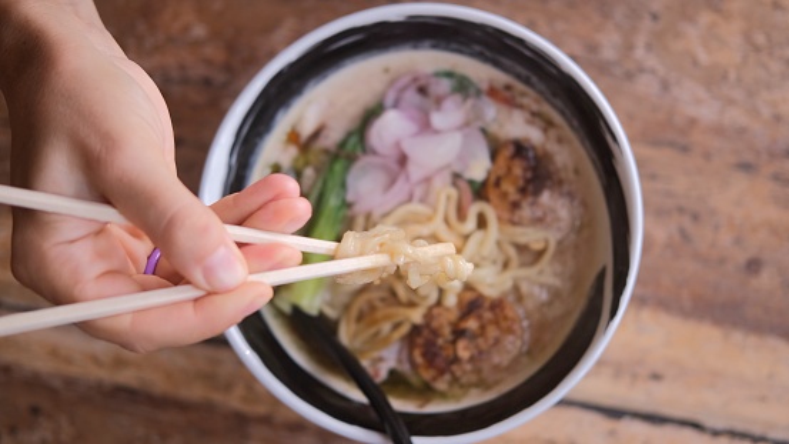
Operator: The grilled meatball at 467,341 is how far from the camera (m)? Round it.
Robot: 0.46 metres.
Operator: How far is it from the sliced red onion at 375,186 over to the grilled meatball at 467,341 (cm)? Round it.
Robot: 7 centimetres.
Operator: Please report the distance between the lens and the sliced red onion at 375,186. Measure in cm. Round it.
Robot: 47 centimetres.
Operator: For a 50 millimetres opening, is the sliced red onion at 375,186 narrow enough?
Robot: Yes.
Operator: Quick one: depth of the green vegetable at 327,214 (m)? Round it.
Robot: 0.47 metres.
